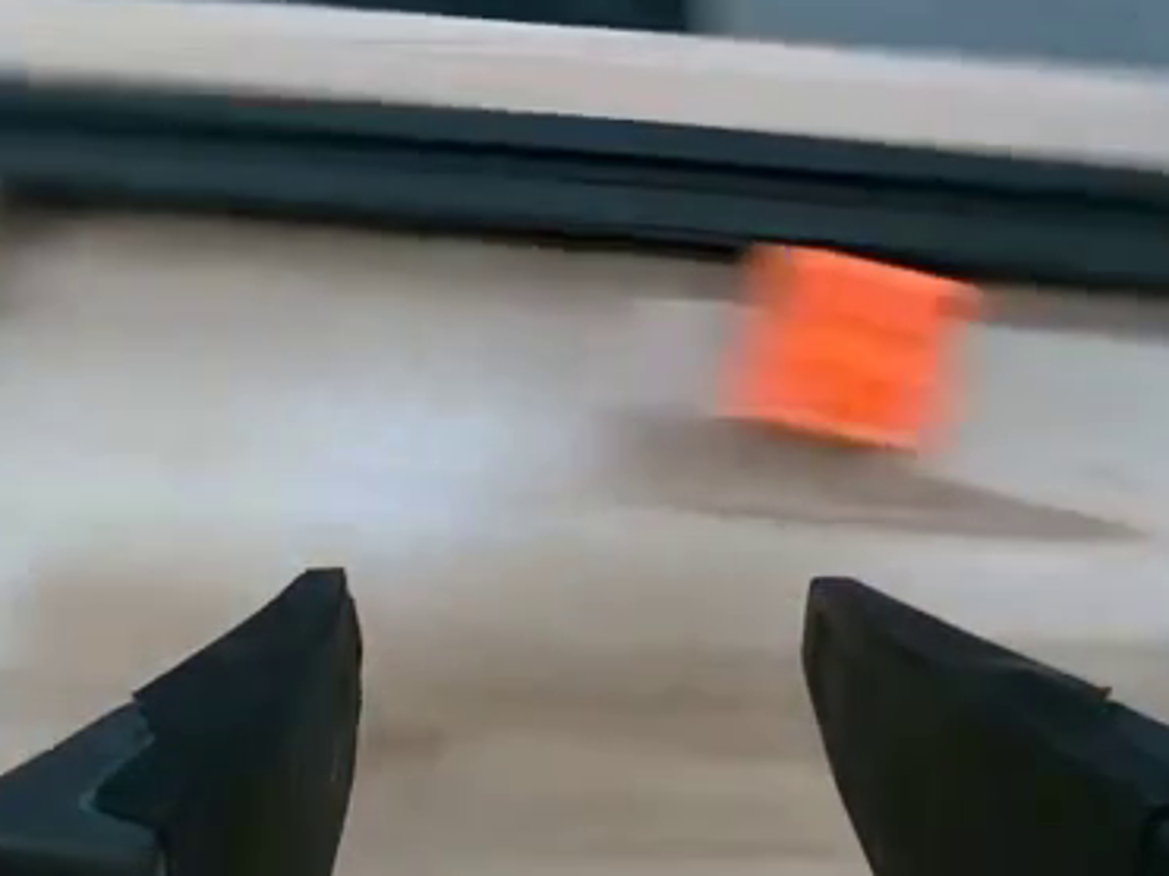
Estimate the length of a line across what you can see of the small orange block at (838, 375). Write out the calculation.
Actual span ≈ 3.4 cm
Opposite edges: (823, 440), (866, 259)
Span in pixels = √((866 - 823)² + (440 - 259)²) = 186 px
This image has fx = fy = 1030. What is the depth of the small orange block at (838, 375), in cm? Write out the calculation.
Distance = focal length × actual span / span in pixels = 1030 × 3.4 / 186 = 18.8 cm
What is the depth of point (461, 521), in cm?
20.4
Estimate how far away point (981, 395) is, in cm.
20.2
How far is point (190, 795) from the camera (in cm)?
6.2
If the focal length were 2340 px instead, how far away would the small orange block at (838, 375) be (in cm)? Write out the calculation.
Distance = focal length × actual span / span in pixels = 2340 × 3.4 / 186 = 42.8 cm
